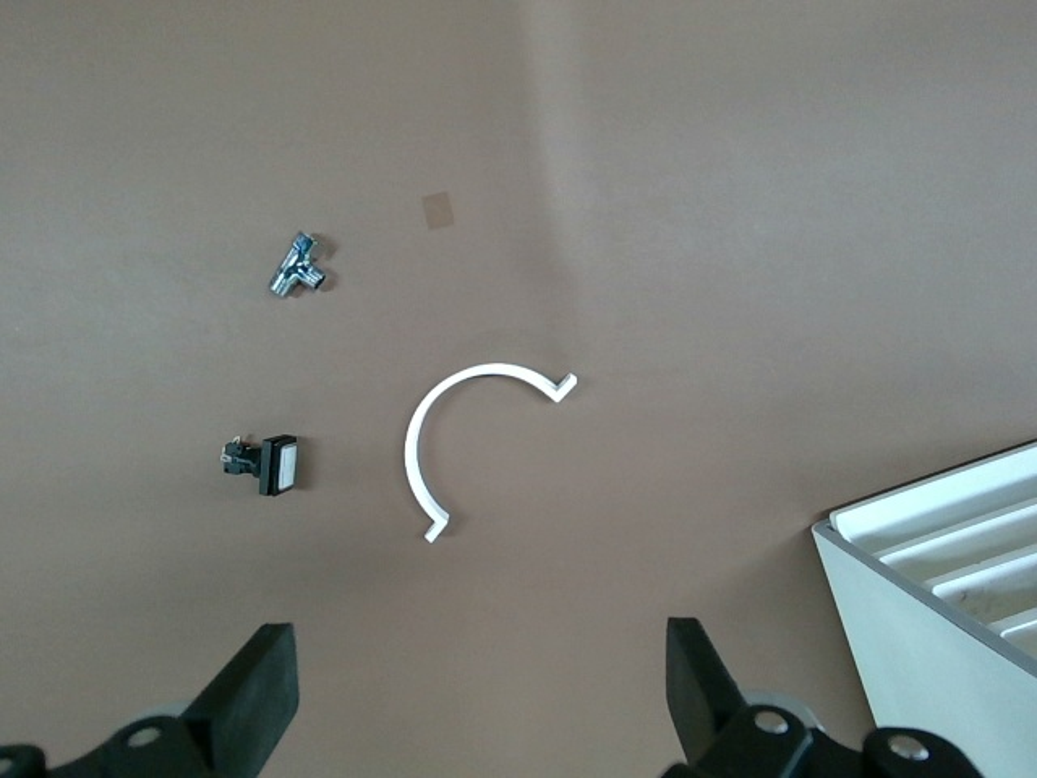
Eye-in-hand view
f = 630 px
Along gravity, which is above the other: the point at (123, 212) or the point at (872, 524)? The point at (872, 524)
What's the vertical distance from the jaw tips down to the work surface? Approximately 42.1 centimeters
